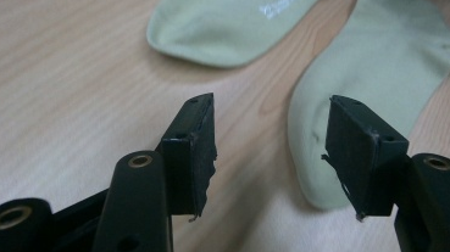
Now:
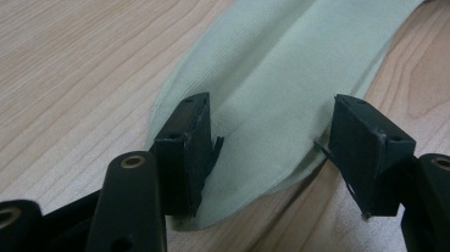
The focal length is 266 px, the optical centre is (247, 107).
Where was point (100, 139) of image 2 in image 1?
[97, 49]
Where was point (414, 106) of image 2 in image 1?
[316, 50]
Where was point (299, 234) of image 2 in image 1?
[237, 112]
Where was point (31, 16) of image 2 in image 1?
out of view
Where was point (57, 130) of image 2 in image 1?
[62, 41]
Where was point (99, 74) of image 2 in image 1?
[96, 8]
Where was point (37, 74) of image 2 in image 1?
[43, 2]
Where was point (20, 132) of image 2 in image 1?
[30, 38]
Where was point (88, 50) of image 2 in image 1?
out of view
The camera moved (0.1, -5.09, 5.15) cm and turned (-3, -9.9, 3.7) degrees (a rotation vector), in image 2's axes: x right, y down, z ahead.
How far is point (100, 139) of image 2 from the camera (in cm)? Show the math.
Match in image 1: (97, 49)
Lens distortion: small
Without the rotation = (97, 49) rotated by (3, 9.9, -3.7) degrees = (148, 47)
Parallax in y = 47 - 139 = -92 px
Pixels from centre = 47 - 107 = -60 px
Depth = (focal length · move down - pixels from centre · move ahead) / parallax = (266 · (-5.09) - (-60) · 5.15) / (-92) = (-1353.94 - (-309)) / (-92) = -1044.94 / (-92) = 11.4 cm
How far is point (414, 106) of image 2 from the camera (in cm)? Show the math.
Match in image 1: (316, 50)
Lens distortion: small
Without the rotation = (316, 50) rotated by (3, 9.9, -3.7) degrees = (365, 25)
Parallax in y = 25 - 106 = -81 px
Pixels from centre = 25 - 107 = -82 px
Depth = (focal length · move down - pixels from centre · move ahead) / parallax = (266 · (-5.09) - (-82) · 5.15) / (-81) = (-1353.94 - (-422.3)) / (-81) = -931.64 / (-81) = 11.5 cm
